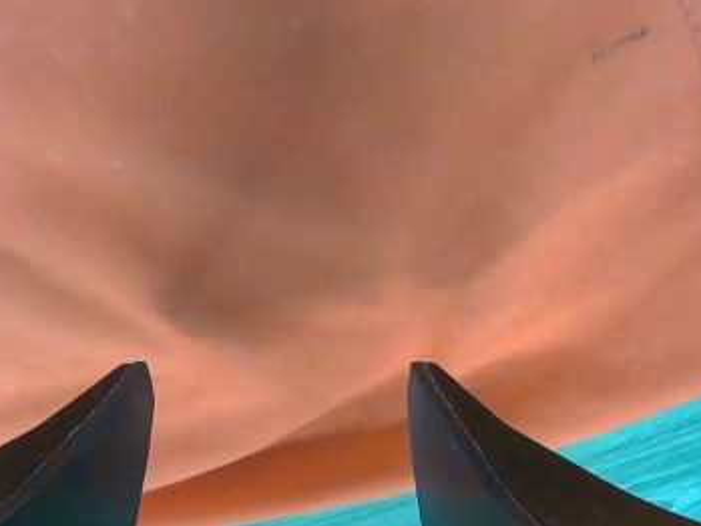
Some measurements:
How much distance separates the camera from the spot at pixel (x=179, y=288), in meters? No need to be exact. 0.16 m
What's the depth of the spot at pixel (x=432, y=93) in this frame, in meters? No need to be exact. 0.14 m
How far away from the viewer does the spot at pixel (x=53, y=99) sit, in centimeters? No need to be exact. 13 cm
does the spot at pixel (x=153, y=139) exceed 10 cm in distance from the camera yes
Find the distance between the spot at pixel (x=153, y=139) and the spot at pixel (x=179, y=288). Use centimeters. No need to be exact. 4 cm
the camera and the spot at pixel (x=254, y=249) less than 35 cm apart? yes
